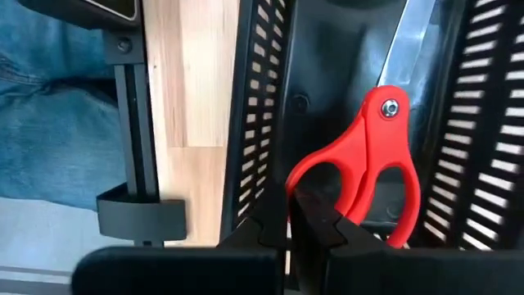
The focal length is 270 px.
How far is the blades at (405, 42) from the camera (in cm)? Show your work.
True size ≈ 1.4 cm
Edges: (394, 38), (421, 48)
Apparent size = √((421 - 394)² + (48 - 38)²) = 29 px
Distance = focal length × true size / apparent size = 270 × 1.4 / 29 = 13.0 cm
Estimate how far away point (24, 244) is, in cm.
110.5
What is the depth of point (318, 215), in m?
0.075
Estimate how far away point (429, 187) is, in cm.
14.0
